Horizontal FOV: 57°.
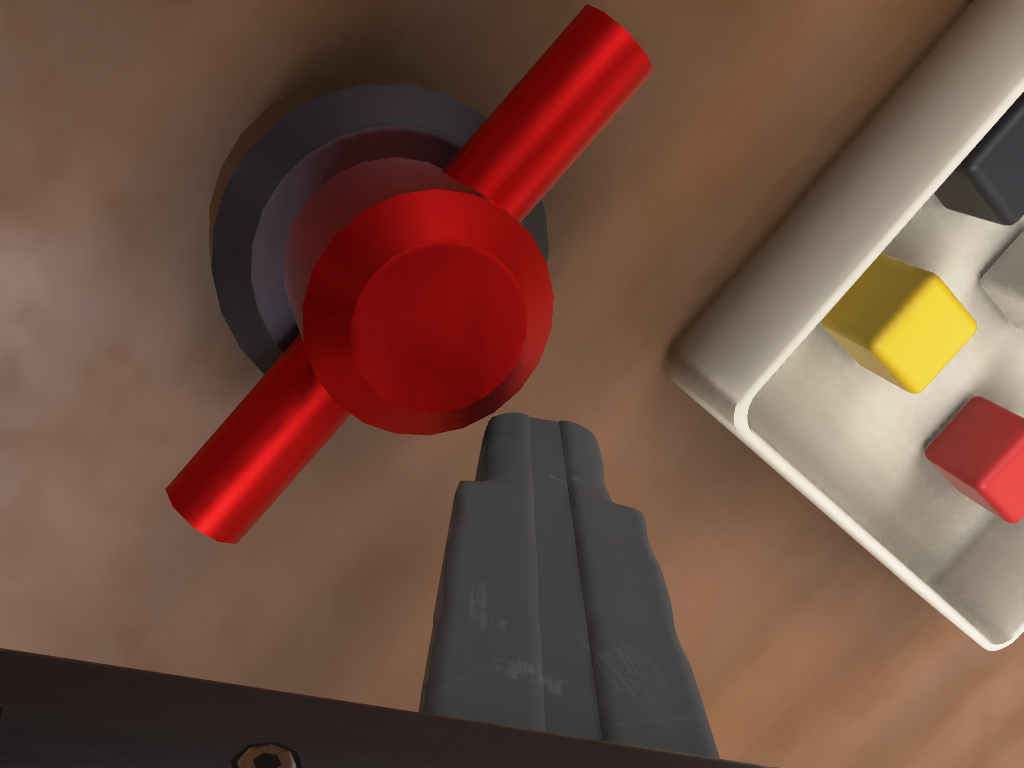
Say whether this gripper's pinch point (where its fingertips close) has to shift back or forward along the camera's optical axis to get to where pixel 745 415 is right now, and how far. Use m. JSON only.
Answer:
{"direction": "forward", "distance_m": 0.032}

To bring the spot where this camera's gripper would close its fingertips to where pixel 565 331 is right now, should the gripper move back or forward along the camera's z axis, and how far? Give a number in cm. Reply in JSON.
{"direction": "forward", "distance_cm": 5.2}

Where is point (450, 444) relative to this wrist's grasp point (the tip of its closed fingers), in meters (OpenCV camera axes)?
(-0.020, -0.002, 0.054)

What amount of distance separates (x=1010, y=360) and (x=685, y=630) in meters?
0.13

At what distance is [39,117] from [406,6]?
0.251 ft

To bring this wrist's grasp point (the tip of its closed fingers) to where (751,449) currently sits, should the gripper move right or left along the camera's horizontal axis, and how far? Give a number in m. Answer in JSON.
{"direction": "right", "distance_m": 0.063}

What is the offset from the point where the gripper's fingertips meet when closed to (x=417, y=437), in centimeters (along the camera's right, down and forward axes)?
(-2.8, -0.4, 5.0)

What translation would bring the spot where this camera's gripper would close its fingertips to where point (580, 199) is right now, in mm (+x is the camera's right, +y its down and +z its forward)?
(12, -62, 40)

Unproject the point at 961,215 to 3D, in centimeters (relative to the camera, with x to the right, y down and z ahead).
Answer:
(12.4, -4.7, 25.9)

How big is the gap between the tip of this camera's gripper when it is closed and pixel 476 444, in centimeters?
5.8

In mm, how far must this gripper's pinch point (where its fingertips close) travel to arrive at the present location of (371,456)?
62

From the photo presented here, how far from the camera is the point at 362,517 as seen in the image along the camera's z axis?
0.783ft

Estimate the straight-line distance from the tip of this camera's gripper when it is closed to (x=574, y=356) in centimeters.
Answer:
6.2

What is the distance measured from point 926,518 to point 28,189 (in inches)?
10.56

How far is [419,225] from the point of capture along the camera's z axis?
0.488ft

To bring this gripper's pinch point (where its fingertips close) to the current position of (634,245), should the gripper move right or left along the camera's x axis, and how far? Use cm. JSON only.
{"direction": "right", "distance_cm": 2.7}

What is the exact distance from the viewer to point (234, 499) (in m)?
0.17

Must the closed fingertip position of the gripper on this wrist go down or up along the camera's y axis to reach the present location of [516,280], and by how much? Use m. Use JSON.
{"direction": "up", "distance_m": 0.035}

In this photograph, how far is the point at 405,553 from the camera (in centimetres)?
24.7

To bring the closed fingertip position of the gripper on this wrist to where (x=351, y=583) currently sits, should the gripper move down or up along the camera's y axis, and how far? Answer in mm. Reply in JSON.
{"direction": "down", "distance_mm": 34}
